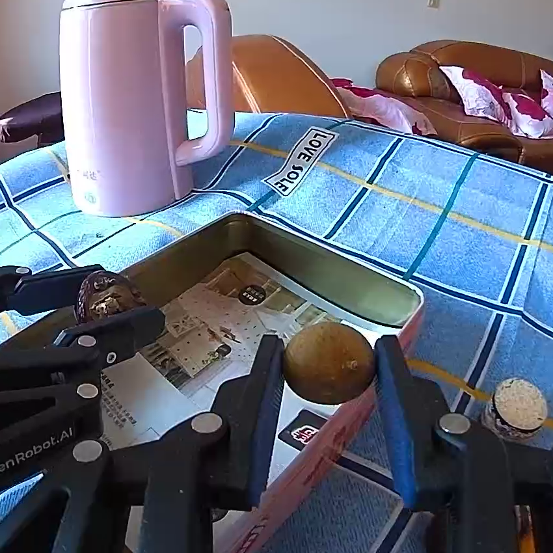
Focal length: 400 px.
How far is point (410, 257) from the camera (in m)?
0.322
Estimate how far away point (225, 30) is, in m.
0.298
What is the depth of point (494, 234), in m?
0.327
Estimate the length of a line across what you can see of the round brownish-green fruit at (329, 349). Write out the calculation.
True size ~ 2.6 cm
Edge pixels: (329, 319), (329, 404)
Size in the image = 404 - 319 = 85 px
